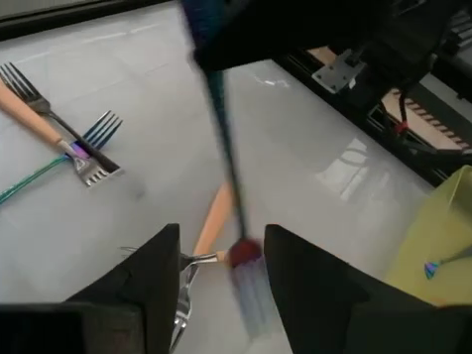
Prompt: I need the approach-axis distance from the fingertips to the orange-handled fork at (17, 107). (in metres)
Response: About 0.240 metres

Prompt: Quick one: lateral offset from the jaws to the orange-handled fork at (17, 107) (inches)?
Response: Left by 7.7 inches

